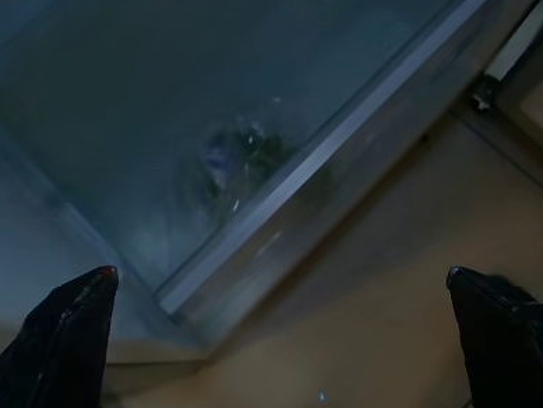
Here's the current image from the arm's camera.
Query: Could you estimate how much farther the floor @ (381,331) is from the camera than point (186,200)?
Result: About 17.2 cm
Query: What distance separates point (215,179) from the camera?
Result: About 51.8 cm
Query: In this picture, how far from the camera is point (231,190)?
Result: About 51.5 cm
Query: Give me the range from the camera to point (147,220).
Result: About 49.1 cm
Query: If I'm looking through this camera, how far away is point (256,139)?
Result: About 55.4 cm
Query: If you measured from the camera, how much farther would point (374,294) be than point (244,127)?
Result: About 13.4 cm
Query: What's the distance between point (374,294) and the floor @ (381,331)?
Result: About 4.6 cm
Query: How far off is point (231,190) from point (147,220)?
Result: About 8.1 cm
